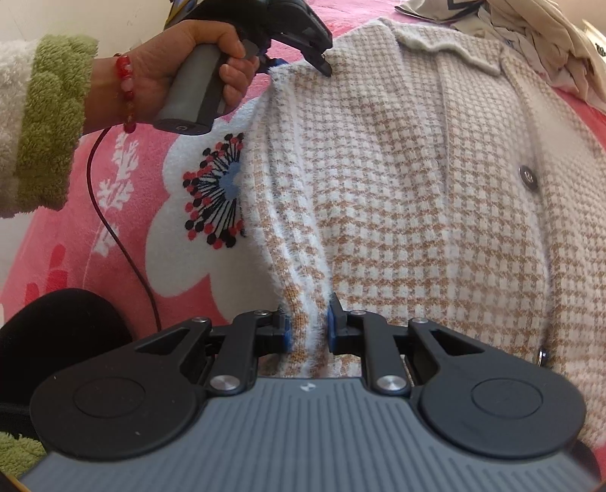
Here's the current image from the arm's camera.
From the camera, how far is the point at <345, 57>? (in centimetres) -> 30.4
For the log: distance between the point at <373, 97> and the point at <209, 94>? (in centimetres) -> 17.9
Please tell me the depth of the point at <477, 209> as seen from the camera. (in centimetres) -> 19.7
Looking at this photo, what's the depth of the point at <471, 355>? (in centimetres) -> 6.1
